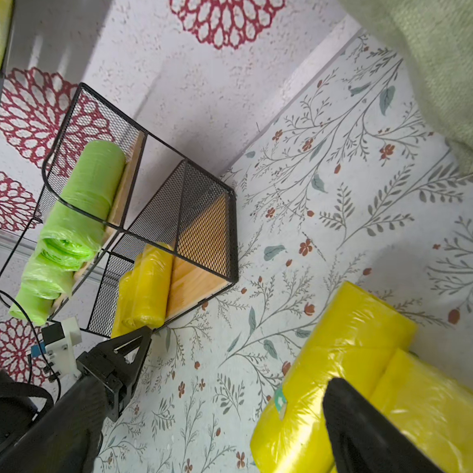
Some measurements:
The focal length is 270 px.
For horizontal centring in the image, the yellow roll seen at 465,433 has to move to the left.
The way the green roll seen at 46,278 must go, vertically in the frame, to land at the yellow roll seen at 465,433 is down.
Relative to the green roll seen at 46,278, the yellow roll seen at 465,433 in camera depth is closer.
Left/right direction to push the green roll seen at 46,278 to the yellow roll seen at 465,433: right.
